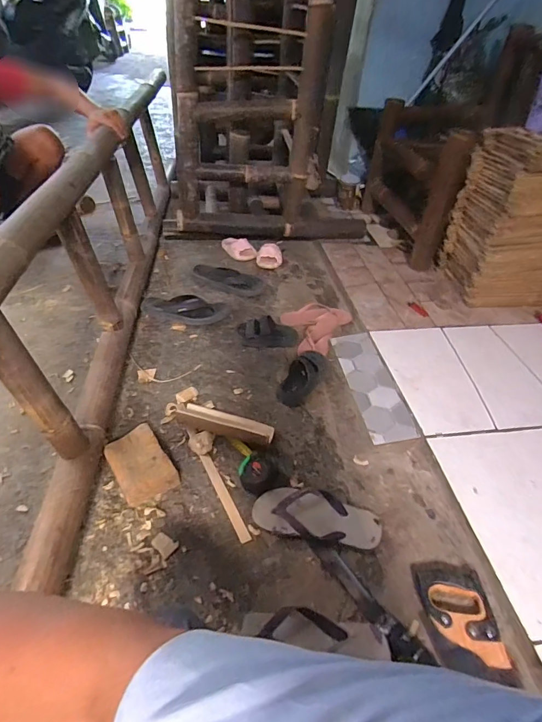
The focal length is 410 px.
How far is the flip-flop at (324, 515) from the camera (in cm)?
85.3
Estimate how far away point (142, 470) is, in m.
0.896
